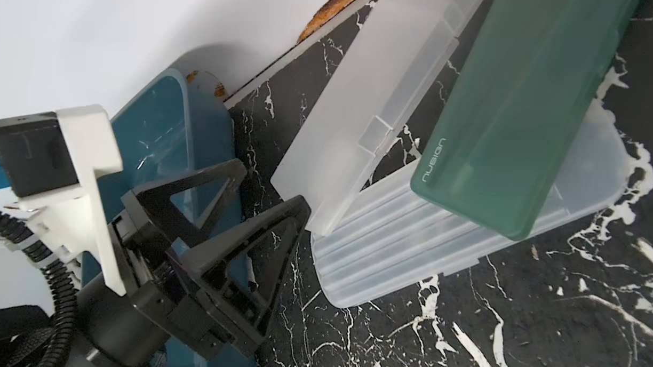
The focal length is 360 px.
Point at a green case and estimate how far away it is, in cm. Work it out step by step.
Position in the image: (538, 61)
Edge pixels: (493, 3), (611, 59)
Apparent size = √((611 − 493)² + (59 − 3)²) = 131 px
Physical size ≈ 7.4 cm
Depth = focal length × physical size ÷ apparent size = 360 × 7.4 ÷ 131 = 20.3 cm
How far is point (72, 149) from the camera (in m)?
0.162
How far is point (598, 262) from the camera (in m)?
0.205
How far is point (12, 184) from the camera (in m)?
0.155
